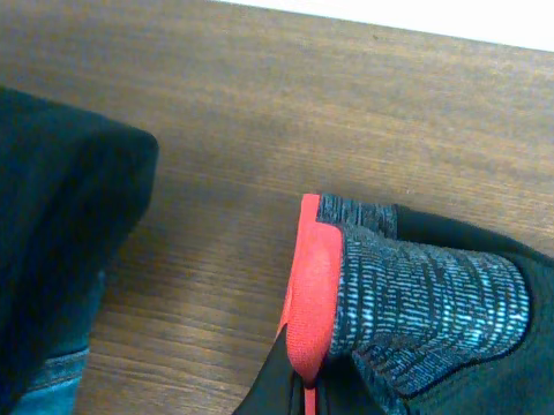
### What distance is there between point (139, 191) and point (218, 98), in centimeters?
11.2 centimeters.

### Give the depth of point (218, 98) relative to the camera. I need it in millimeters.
242 millimeters.

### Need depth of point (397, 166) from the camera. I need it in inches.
8.5 inches.

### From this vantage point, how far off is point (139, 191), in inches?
5.9 inches.

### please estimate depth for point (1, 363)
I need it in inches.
5.1 inches.

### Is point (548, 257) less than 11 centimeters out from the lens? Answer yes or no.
No.

